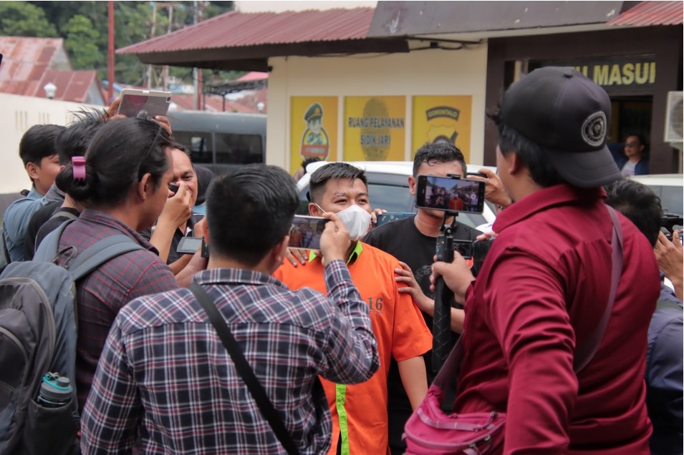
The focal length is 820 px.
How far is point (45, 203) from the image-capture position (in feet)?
13.7

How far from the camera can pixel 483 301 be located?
6.64 feet

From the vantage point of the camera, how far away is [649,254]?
214 centimetres

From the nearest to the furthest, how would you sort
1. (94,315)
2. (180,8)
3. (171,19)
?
(94,315)
(171,19)
(180,8)

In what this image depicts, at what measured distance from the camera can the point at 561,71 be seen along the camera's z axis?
203cm

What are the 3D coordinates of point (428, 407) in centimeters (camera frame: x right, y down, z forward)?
(23, 48, 219)

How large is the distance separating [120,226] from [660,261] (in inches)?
78.0

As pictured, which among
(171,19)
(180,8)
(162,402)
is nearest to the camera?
(162,402)

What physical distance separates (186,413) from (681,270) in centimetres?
200

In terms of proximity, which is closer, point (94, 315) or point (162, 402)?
point (162, 402)

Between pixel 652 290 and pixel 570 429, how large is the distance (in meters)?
0.42

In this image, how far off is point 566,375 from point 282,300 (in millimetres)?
707

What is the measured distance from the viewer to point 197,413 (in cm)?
200

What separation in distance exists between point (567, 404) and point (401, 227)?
2189 mm

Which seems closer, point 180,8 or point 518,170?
point 518,170

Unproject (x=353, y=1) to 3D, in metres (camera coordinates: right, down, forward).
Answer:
(0.19, -3.79, 13.62)

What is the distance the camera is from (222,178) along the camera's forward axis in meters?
2.15

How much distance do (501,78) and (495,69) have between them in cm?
19

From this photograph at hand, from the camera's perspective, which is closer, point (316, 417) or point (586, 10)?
point (316, 417)

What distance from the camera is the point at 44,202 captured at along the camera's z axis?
4.27 metres

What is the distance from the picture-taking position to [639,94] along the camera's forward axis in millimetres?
10680

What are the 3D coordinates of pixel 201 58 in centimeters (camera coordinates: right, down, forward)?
(-247, -298, 1436)

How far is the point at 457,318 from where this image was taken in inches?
124
